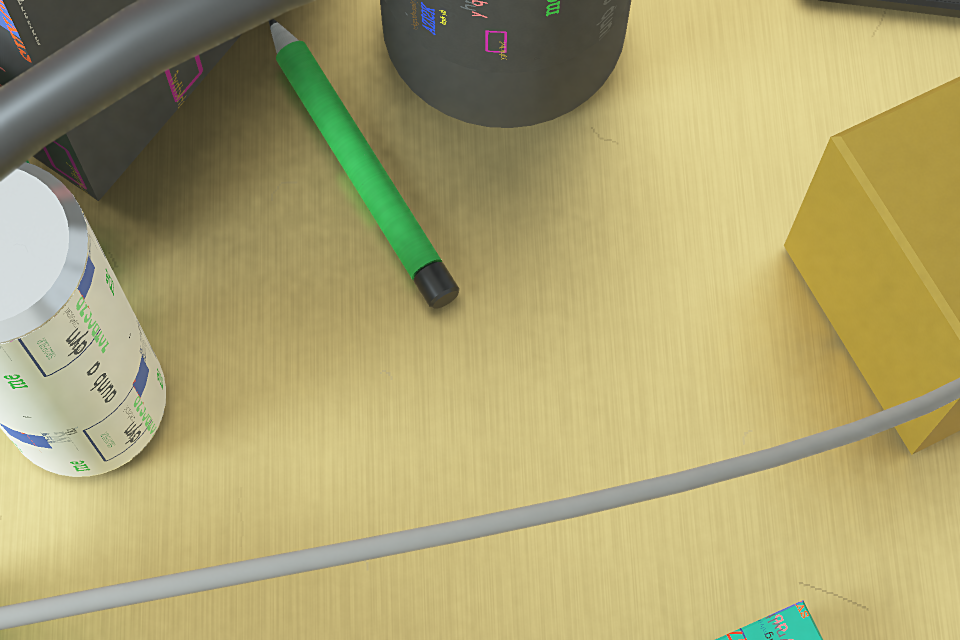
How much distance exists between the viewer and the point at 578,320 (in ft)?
1.933

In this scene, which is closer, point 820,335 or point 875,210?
point 875,210

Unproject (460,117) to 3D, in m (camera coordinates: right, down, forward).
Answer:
(-0.007, -0.071, 0.613)

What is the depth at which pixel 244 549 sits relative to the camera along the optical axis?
1.840 ft

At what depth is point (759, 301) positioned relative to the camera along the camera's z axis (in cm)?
59.2

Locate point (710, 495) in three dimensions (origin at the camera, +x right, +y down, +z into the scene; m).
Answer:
(0.075, 0.057, 0.568)

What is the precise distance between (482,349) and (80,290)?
0.548 ft

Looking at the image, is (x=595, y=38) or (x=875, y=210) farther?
(x=595, y=38)

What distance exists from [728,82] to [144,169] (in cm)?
20.7

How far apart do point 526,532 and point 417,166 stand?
135 mm

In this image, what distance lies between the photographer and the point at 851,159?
0.516 metres

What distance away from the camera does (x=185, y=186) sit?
60.6 cm

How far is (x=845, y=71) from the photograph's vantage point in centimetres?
62.3

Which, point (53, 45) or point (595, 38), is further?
point (595, 38)

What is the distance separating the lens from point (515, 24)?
0.547m

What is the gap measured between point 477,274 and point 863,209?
0.138m

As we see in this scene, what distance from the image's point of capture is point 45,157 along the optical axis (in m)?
0.598
